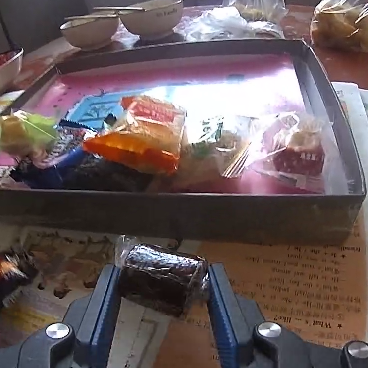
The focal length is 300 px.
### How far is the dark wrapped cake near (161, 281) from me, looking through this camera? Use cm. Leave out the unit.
10.9

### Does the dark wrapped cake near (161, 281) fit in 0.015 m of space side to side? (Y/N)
N

